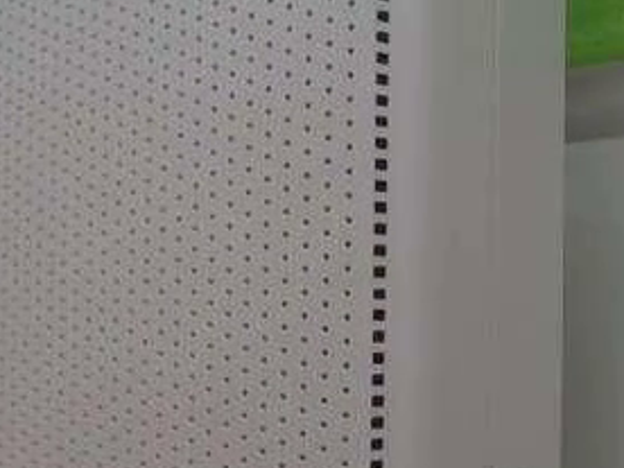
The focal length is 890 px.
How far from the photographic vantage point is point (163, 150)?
696 mm

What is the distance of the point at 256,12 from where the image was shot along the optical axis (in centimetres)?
65.3

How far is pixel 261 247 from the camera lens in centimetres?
63.6

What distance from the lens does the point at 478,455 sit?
637 mm

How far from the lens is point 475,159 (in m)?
0.647

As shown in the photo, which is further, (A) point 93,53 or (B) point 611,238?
(B) point 611,238

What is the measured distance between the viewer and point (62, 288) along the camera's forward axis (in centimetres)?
75.8

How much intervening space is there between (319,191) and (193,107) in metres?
0.137

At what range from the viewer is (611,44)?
1040 mm

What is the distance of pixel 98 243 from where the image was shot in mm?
734

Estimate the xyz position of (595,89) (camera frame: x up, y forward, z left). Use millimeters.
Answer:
(162, 1046, -319)

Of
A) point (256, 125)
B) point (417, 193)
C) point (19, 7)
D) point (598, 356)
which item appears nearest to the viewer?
point (417, 193)

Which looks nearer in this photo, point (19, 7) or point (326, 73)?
point (326, 73)

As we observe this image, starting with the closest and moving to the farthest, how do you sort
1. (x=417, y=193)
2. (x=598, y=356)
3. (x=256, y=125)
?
(x=417, y=193) → (x=256, y=125) → (x=598, y=356)

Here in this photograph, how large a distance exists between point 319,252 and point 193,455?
0.619 ft

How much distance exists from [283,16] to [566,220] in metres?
0.539

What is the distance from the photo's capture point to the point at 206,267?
66.3 centimetres

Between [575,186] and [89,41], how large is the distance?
583 mm

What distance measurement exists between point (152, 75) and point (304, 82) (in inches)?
5.89

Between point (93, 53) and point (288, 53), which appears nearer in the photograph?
point (288, 53)

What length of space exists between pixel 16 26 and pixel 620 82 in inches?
25.70

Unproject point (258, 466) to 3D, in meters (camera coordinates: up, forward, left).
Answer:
(-0.167, 0.623, 0.038)

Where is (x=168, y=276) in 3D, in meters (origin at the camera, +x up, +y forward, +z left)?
(-0.034, 0.686, 0.113)
